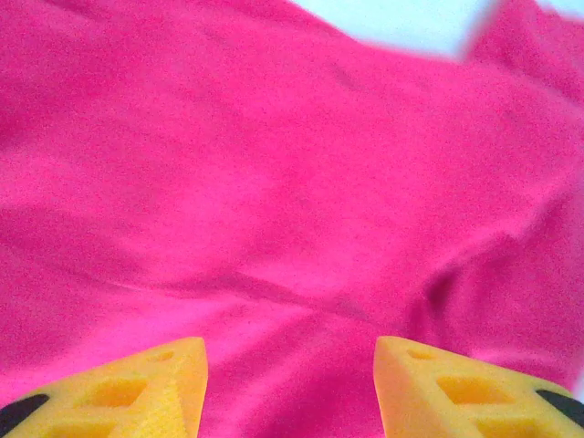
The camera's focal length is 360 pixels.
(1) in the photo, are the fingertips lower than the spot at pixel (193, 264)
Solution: Yes.
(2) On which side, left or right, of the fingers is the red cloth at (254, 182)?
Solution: I'd say left.
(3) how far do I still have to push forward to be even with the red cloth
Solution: Around 10.5 cm forward.
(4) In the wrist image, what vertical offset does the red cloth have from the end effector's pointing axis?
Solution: Around 1.0 cm up, I think.
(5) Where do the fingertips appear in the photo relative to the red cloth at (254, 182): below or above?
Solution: The fingertips appear below the red cloth at (254, 182) in the photo.
